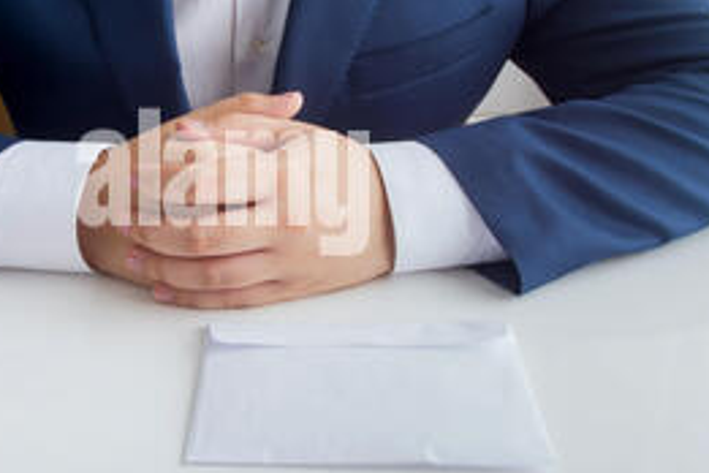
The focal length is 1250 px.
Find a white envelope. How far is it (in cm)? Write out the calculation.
Location: (365, 398)
Opposite edges: (199, 392), (533, 400)
Span in pixels = √((533 - 199)² + (400 - 392)²) = 334 px
Actual span ≈ 16.2 cm
Distance from the camera = focal length × actual span / span in pixels = 1250 × 16.2 / 334 = 60.6 cm
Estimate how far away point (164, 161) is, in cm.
70.8
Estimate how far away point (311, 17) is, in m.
0.86
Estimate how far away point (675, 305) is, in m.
0.68
